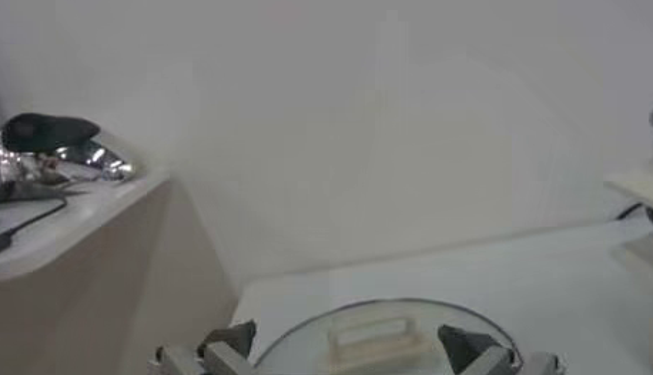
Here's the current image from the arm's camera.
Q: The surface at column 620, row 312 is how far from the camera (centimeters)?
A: ~48.2 centimeters
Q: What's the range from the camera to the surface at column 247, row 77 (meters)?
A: ~0.664 meters
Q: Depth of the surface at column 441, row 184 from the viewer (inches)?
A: ~27.2 inches
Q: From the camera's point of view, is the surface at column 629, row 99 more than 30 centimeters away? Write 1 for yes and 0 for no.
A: 1
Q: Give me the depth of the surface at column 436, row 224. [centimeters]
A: ~70.6 centimeters
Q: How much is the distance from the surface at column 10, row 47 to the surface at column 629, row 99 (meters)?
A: ~0.864 meters
